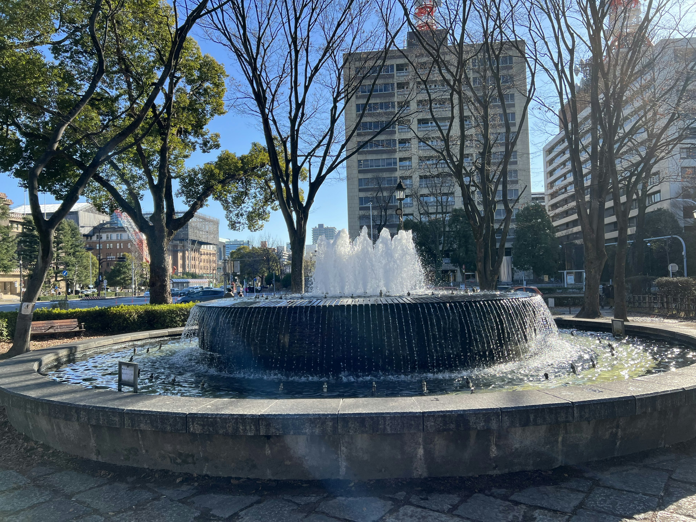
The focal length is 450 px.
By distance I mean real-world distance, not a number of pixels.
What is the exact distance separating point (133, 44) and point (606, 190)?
17.6 m

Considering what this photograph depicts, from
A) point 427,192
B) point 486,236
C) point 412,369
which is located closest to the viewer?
point 412,369

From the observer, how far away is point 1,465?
14.7 feet

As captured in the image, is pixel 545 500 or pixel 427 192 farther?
pixel 427 192

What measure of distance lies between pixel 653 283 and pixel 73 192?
26.6 m

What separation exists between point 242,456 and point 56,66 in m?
15.5

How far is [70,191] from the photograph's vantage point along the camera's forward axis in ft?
32.3

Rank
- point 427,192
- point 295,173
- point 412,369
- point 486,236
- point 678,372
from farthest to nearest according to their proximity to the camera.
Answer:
point 427,192
point 486,236
point 295,173
point 412,369
point 678,372

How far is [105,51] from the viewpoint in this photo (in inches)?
534

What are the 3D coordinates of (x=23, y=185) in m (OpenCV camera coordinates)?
(-11.52, -2.69, 15.88)

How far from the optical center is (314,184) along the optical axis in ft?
51.7

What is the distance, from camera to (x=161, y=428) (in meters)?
4.07

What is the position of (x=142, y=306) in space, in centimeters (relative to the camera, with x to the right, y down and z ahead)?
(-712, 159, 1550)

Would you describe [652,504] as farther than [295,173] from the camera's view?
No

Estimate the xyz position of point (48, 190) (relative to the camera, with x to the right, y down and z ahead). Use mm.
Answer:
(-10748, -2549, 16062)

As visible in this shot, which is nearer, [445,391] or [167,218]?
[445,391]

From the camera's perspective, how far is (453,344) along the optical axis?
7418mm

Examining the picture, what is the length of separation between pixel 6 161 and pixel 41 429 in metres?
13.3

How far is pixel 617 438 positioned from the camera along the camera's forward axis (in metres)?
4.20

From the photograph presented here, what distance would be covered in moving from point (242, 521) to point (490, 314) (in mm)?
5570

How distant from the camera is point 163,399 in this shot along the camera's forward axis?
180 inches

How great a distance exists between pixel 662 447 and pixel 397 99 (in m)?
58.9

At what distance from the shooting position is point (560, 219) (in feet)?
255
